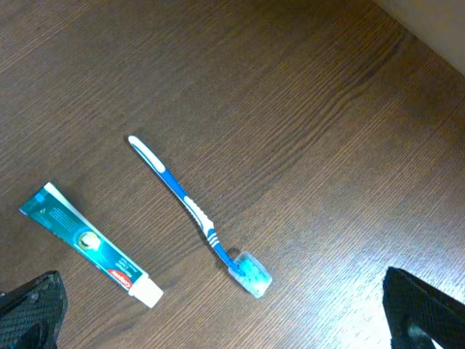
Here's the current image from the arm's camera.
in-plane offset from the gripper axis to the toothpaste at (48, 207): left: 14.8 cm, then down: 7.1 cm
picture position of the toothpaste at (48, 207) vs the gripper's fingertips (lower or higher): higher
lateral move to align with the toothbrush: right: 2.7 cm
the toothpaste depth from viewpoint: 27.6 cm
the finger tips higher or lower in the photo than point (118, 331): higher
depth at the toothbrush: 27.1 cm
